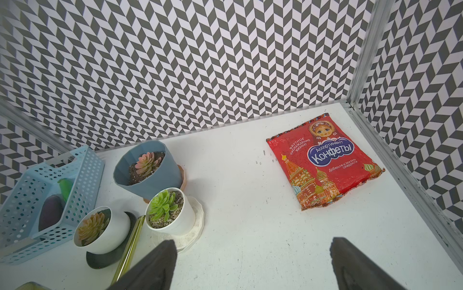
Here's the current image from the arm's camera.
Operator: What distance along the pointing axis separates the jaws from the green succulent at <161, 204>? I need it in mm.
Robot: 204 millimeters
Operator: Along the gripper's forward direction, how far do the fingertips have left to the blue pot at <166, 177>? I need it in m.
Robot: 0.291 meters
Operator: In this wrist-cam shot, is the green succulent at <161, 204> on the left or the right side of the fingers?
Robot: Left
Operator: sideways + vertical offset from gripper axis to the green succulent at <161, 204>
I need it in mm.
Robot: Left 184 millimeters and down 167 millimeters
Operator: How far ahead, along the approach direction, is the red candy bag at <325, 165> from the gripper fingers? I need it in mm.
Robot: 291 millimeters
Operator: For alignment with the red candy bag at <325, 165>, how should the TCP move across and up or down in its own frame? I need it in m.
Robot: Right 0.201 meters and down 0.125 meters
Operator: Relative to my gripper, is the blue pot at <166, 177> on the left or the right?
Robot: Left
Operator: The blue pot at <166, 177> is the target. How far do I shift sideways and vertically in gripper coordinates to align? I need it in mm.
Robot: Left 210 millimeters and down 162 millimeters
